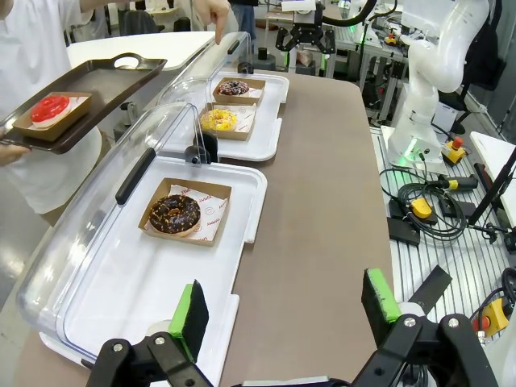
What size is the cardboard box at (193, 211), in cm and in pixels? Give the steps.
True size ≈ 14.9 cm
Opposite edges: (148, 203), (225, 218)
Apparent size = √((225 − 148)² + (218 − 203)²) = 78 px
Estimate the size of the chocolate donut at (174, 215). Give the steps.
True size ≈ 9.0 cm
Opposite edges: (151, 208), (199, 219)
Apparent size = √((199 − 151)² + (219 − 208)²) = 49 px
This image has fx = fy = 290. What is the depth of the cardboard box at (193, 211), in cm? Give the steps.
Depth = focal length × true size / apparent size = 290 × 14.9 / 78 = 55.4 cm
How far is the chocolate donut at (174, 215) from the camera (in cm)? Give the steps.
Depth = focal length × true size / apparent size = 290 × 9.0 / 49 = 53.3 cm
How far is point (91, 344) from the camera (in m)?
0.358
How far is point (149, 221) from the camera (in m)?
0.502
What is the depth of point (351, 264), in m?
0.484
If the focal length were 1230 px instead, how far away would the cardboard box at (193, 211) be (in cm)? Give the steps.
Depth = focal length × true size / apparent size = 1230 × 14.9 / 78 = 235.0 cm
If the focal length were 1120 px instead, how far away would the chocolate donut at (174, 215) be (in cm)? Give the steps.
Depth = focal length × true size / apparent size = 1120 × 9.0 / 49 = 205.7 cm
